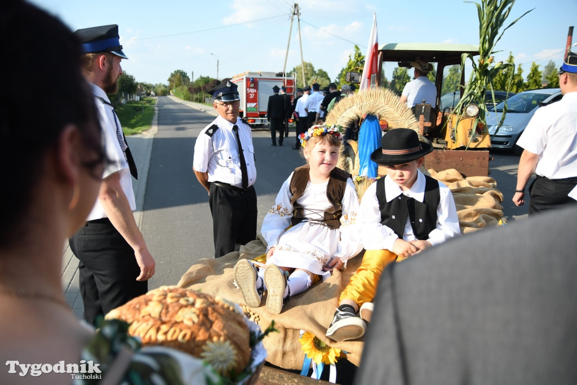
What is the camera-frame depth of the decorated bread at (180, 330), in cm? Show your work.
Edge pixels: (109, 311), (248, 363)
Real span across the line of sight ≈ 36.3 cm
Span in the image = √((248 − 109)² + (363 − 311)²) = 148 px
Focal length ≈ 390 px
Depth = focal length × real span ÷ span in the image = 390 × 36.3 ÷ 148 = 95.7 cm
